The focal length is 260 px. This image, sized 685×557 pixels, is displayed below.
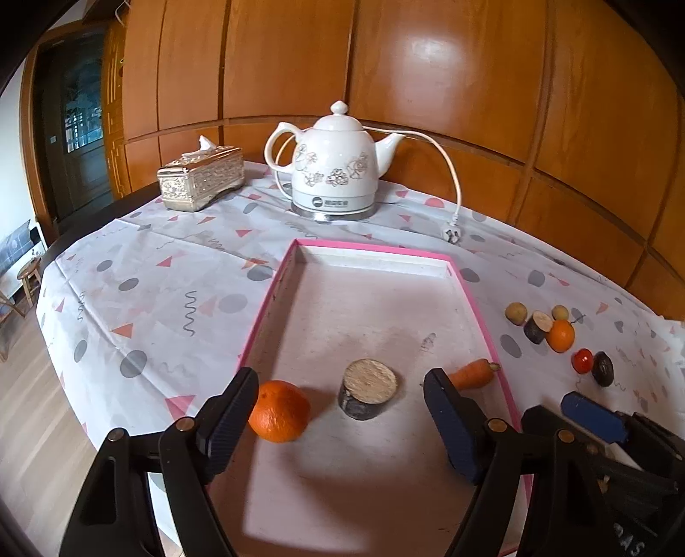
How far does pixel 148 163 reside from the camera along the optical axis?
0.766 m

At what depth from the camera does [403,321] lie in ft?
0.791

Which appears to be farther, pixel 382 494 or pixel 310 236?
pixel 310 236

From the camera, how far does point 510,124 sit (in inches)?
12.85

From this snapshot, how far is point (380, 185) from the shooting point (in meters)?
0.490

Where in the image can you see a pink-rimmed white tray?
[482, 317]

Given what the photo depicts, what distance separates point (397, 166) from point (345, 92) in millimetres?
197

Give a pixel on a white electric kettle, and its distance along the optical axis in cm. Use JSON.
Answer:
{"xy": [334, 167], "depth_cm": 35.3}

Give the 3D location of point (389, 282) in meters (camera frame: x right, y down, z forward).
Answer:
(0.055, -0.018, 0.286)

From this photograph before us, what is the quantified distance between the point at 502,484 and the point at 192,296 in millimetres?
291

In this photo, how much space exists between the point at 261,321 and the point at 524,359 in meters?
0.252

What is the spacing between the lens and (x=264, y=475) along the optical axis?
129 millimetres

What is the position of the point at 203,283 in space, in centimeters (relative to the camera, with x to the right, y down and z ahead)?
(-15.4, -1.7, 27.0)

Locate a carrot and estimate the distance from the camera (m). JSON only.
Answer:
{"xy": [473, 373], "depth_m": 0.171}

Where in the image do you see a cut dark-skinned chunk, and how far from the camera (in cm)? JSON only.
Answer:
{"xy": [368, 388], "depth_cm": 15.6}

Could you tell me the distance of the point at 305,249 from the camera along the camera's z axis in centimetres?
29.9

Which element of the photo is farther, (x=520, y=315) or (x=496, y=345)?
(x=520, y=315)

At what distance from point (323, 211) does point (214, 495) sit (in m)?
0.392

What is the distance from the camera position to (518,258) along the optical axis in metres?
0.377

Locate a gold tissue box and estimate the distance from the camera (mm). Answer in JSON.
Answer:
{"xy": [201, 178], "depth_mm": 414}

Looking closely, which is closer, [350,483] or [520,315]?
[350,483]

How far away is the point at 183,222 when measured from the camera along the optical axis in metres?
0.397
